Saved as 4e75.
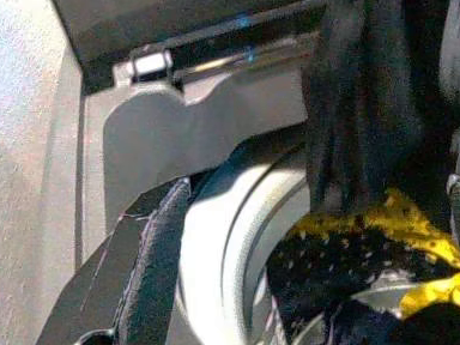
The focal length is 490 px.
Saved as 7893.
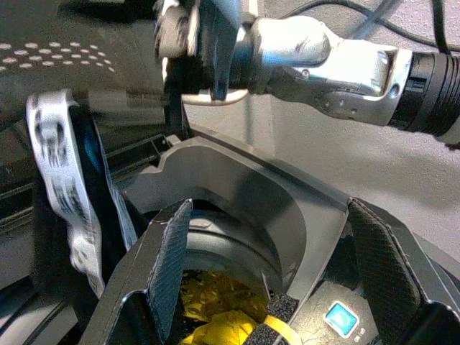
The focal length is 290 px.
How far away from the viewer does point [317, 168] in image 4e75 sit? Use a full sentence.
The distance between the camera and point [317, 168] in image 4e75 comes out to 0.321 m.
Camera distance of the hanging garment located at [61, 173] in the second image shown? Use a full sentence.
The z-distance from the camera to the hanging garment located at [61, 173] in the second image shown is 0.218 m.
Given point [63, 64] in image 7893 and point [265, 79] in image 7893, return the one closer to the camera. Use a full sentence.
Depth-wise, of point [63, 64] in image 7893 and point [265, 79] in image 7893, the nearer is point [265, 79] in image 7893.
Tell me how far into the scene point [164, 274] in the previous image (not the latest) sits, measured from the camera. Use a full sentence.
The depth at point [164, 274] in the previous image (not the latest) is 0.094 m.
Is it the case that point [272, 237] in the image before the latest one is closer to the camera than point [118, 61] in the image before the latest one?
no
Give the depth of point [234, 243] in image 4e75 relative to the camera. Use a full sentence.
Point [234, 243] in image 4e75 has a depth from the camera of 0.419 m.
